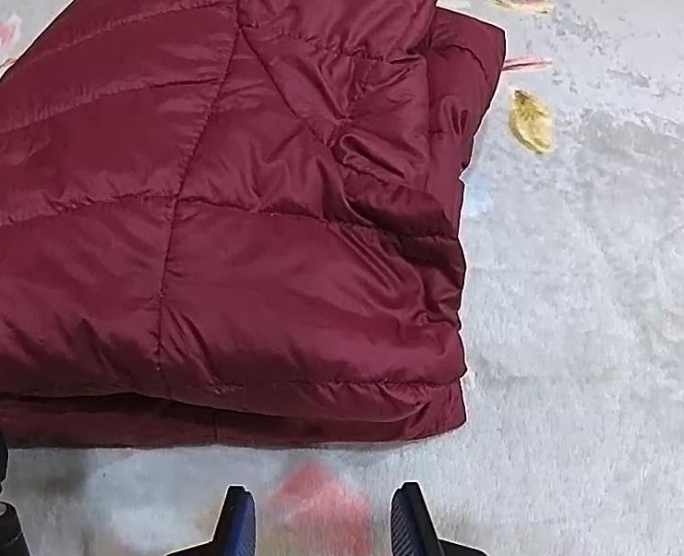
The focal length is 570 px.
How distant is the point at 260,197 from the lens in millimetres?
182

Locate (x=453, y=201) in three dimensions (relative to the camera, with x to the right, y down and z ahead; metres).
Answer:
(0.041, -0.029, 0.207)

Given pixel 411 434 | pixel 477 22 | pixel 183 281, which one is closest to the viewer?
pixel 183 281

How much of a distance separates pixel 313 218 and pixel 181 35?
4.35 inches

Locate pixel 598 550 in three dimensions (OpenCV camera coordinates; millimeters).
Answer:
(92, 93, 170)

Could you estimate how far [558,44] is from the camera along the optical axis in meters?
0.39

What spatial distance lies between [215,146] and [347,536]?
0.14 m

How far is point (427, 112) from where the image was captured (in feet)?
0.70

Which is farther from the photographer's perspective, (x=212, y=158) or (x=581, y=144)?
(x=581, y=144)

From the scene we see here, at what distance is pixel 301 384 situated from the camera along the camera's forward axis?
0.17 metres

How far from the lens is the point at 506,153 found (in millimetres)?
312

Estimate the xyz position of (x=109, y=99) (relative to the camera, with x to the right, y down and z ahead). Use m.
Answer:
(-0.091, -0.074, 0.208)

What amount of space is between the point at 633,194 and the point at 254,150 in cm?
21.4

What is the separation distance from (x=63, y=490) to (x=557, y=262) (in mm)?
243

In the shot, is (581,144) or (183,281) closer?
(183,281)

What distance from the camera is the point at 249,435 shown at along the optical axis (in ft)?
0.66

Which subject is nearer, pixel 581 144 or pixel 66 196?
pixel 66 196

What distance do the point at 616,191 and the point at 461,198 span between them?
0.425 ft

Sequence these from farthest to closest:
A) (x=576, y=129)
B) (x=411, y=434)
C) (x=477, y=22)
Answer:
(x=576, y=129) > (x=477, y=22) > (x=411, y=434)

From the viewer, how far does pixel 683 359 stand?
22.0cm

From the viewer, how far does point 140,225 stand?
0.18 metres

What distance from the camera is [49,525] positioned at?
0.627ft

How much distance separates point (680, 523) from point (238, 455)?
0.17 meters
